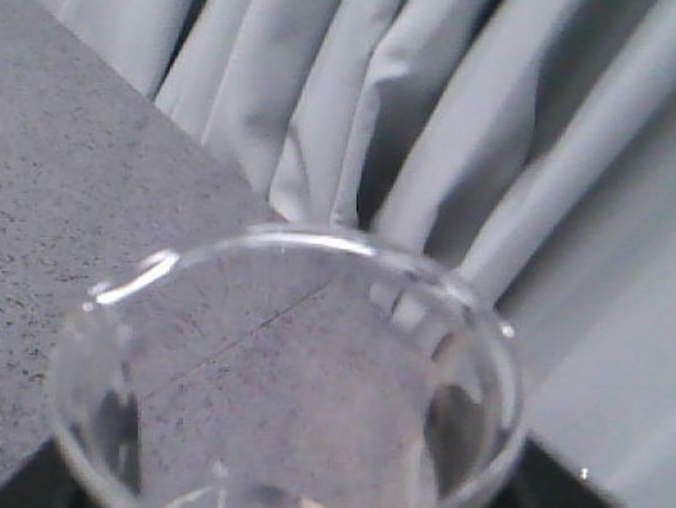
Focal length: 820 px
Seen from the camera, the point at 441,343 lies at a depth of 107 millimeters.
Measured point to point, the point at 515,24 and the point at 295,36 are 151 millimeters apart.
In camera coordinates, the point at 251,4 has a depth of 520 millimeters.
